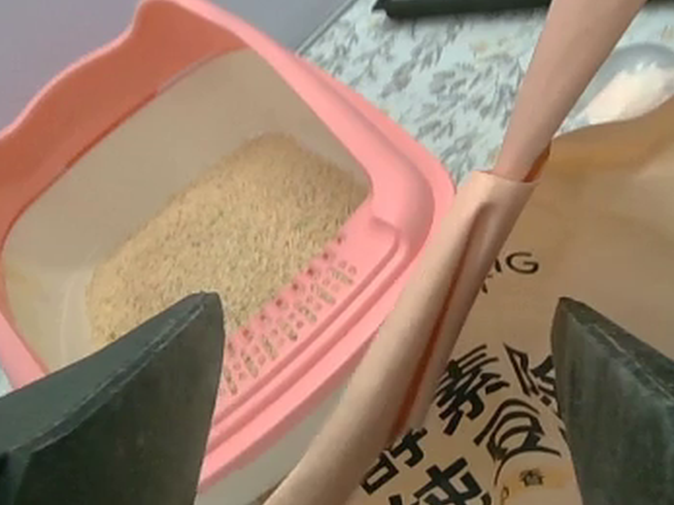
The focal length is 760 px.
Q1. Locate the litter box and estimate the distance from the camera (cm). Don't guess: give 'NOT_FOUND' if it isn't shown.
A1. (90,121), 62.1 cm

